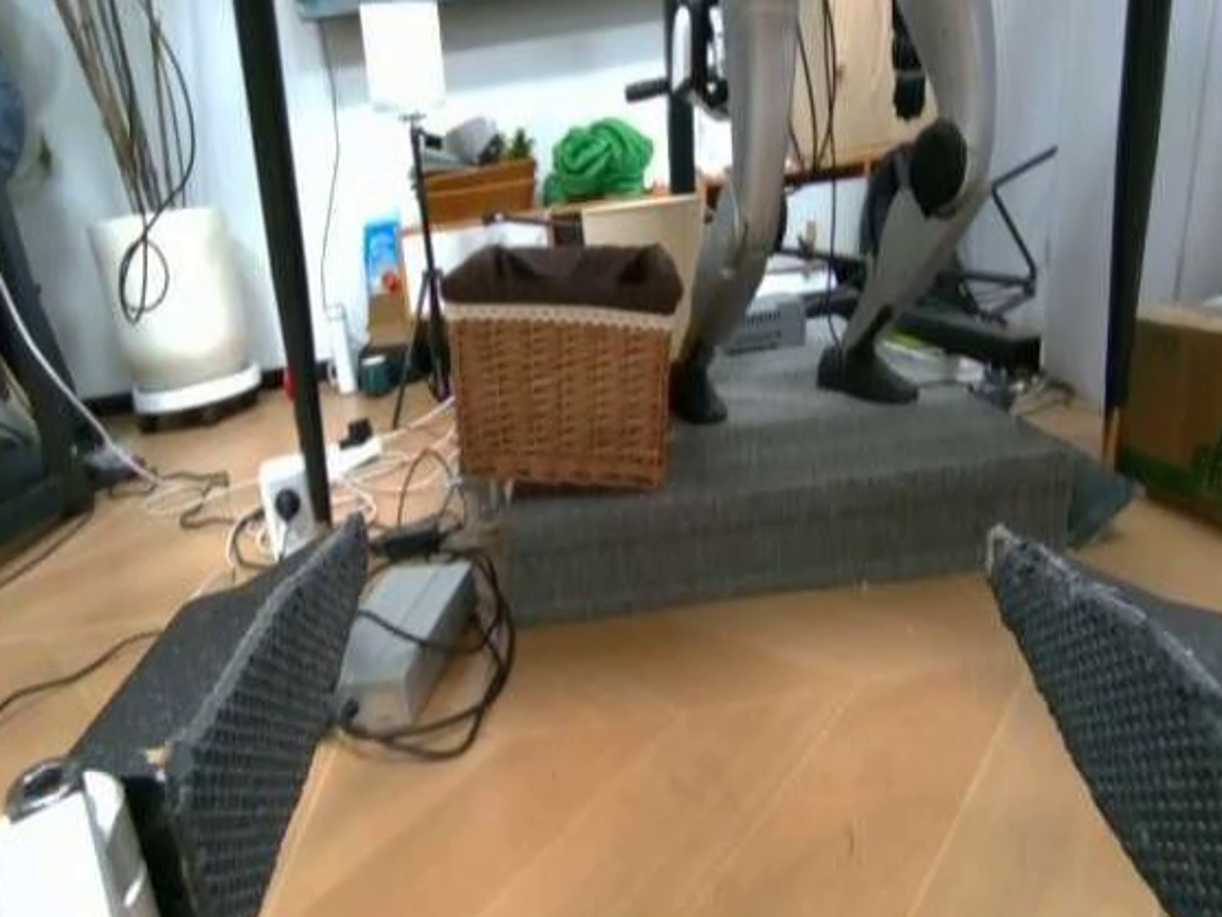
distance camera the wicker basket @ (557, 383)
A rough figure will do.
=> Around 0.96 metres.
What would the wicker basket @ (557, 383) measure tip to tip? A rough figure will do.
=> Around 0.28 metres.
